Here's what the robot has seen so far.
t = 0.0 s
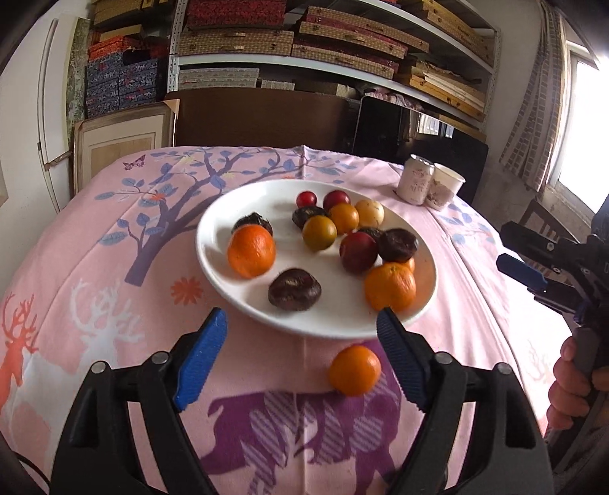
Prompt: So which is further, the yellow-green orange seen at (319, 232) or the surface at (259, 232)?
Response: The yellow-green orange seen at (319, 232).

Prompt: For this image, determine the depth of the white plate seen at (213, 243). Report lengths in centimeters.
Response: 21.7 cm.

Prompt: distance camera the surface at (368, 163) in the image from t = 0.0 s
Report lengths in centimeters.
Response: 55.9 cm.

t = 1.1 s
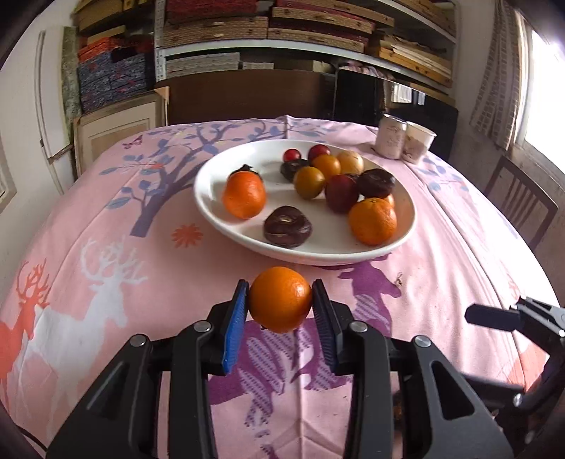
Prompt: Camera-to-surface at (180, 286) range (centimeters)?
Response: 16.4 cm.

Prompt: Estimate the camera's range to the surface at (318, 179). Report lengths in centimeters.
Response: 23.3 cm.

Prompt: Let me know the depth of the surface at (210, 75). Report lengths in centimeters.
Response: 84.2 cm.

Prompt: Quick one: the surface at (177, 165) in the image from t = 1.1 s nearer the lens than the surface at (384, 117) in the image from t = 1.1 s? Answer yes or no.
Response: Yes.

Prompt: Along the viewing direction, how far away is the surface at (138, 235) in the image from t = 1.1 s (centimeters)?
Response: 20.0 cm.

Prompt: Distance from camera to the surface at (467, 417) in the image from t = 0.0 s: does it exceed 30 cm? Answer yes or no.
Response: No.

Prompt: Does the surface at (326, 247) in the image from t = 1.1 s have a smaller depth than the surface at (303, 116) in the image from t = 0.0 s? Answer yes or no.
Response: Yes.

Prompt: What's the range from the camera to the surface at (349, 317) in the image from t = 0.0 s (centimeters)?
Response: 19.2 cm.

